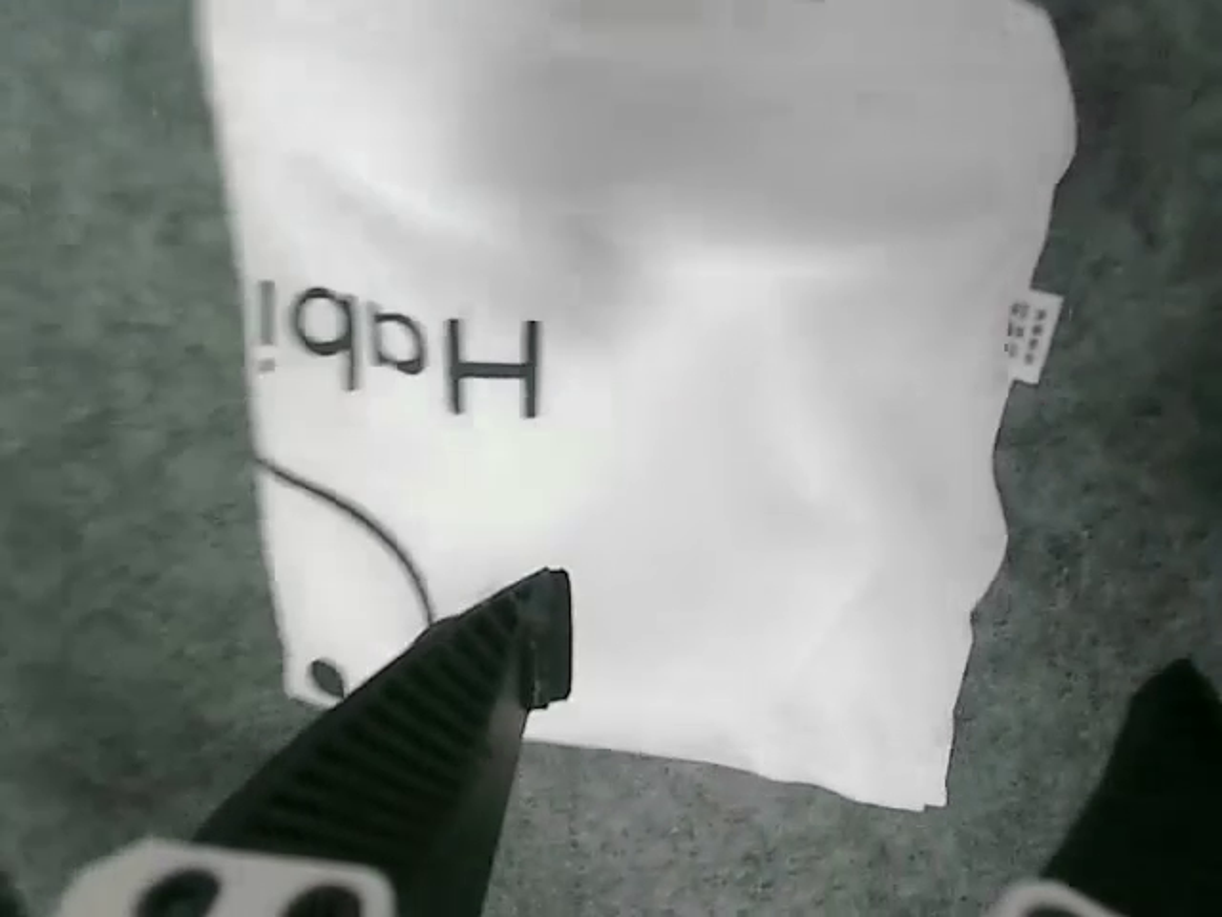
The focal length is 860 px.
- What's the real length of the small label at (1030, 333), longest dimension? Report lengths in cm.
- 1.8 centimeters
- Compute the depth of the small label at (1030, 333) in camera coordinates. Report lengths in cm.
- 17.3 centimeters
